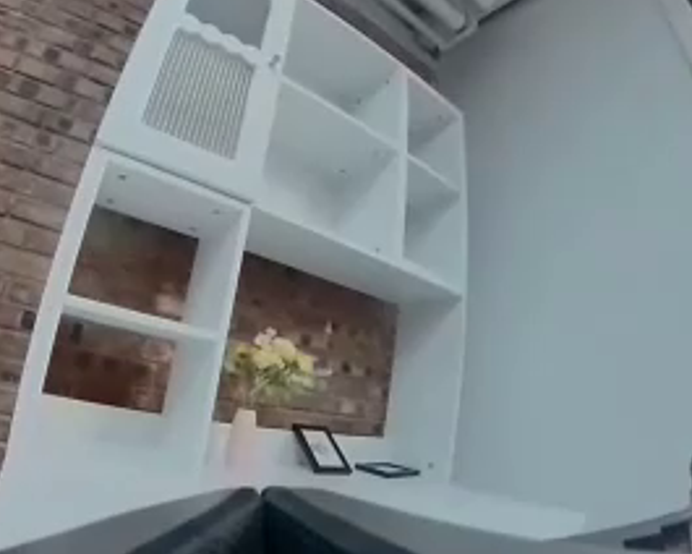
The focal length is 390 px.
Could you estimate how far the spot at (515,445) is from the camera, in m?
Around 1.177 m.

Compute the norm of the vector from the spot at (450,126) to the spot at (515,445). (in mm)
It comes to 1051 mm.

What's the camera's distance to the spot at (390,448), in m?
About 1.133 m from the camera.

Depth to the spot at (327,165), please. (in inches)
43.9 in, roughly.

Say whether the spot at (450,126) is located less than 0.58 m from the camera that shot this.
no

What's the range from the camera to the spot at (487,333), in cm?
The spot at (487,333) sits about 137.7 cm away.

